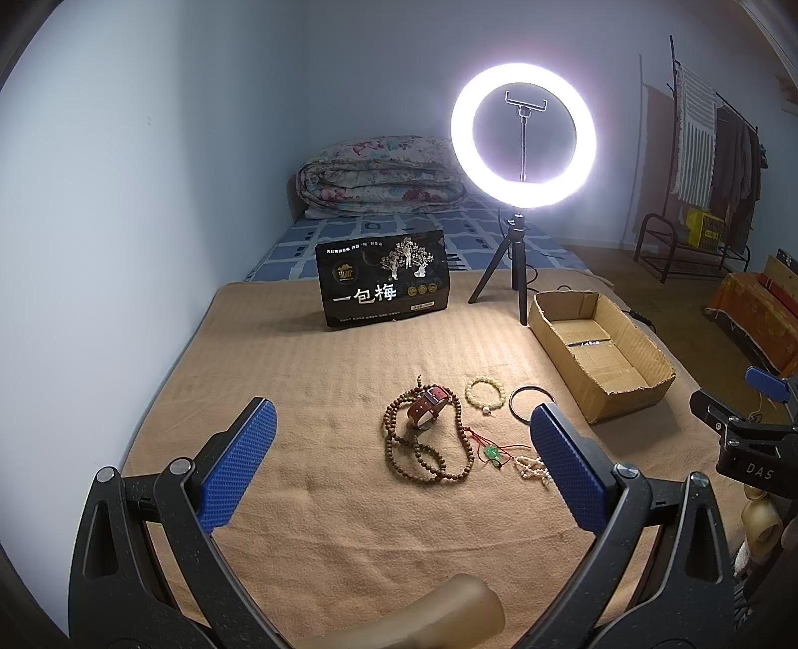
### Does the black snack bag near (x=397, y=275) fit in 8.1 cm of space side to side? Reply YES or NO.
NO

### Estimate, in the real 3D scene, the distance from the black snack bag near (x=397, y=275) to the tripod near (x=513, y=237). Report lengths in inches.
9.0 in

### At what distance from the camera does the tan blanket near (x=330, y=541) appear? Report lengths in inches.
9.5 in

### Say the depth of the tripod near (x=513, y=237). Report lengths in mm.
534 mm

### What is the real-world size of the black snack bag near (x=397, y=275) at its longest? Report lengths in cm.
23.5 cm

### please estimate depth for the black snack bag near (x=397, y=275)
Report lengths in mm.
548 mm

